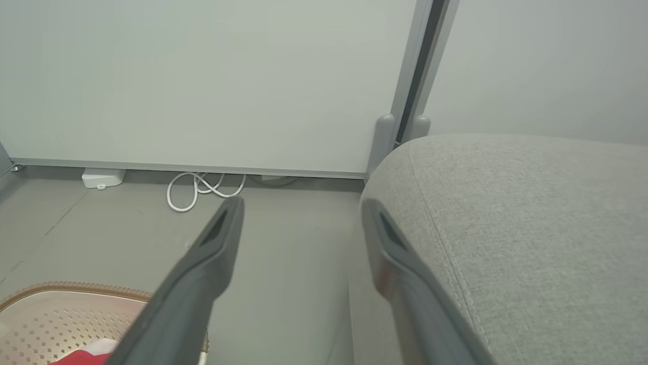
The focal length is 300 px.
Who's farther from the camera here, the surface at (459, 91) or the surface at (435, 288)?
the surface at (459, 91)
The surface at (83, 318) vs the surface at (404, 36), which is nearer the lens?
the surface at (83, 318)
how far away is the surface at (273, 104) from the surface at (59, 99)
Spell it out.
forty-seven centimetres
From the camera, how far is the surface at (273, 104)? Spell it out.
sixty-five centimetres
